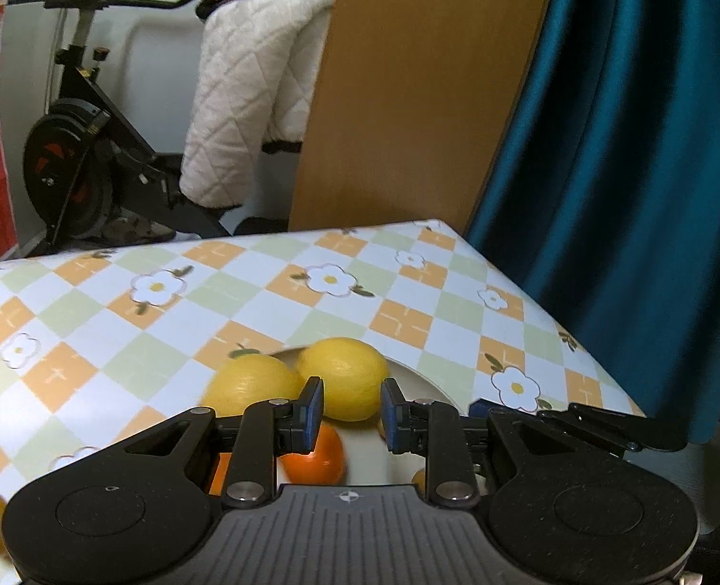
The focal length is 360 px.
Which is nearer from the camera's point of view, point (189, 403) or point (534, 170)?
point (189, 403)

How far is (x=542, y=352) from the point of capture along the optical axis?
35.9 cm

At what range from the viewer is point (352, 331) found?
321 mm

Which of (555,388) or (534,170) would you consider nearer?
(555,388)

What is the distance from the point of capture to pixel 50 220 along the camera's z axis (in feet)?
2.885

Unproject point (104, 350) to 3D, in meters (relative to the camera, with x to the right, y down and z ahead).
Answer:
(-0.207, 0.046, 0.232)

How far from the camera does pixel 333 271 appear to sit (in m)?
0.391

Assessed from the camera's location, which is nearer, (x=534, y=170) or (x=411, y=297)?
(x=411, y=297)

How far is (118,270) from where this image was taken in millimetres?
310

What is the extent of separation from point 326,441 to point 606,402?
32.5cm

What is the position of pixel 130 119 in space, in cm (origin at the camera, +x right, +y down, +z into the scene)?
(-81.9, -63.1, 97.4)

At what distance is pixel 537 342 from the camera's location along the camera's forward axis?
0.375 m

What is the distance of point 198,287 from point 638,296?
0.574 metres

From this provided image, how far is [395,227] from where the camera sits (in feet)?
1.737

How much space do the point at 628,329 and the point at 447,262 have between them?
30.8cm

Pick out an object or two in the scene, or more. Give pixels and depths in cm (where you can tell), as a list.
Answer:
- plate (430, 385): 25.4 cm
- teal curtain (620, 194): 40.0 cm
- orange (318, 456)
- wooden panel (406, 99): 47.9 cm
- lemons (344, 380): 21.3 cm

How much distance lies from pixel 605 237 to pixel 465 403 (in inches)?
14.15

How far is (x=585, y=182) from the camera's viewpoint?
16.74 inches
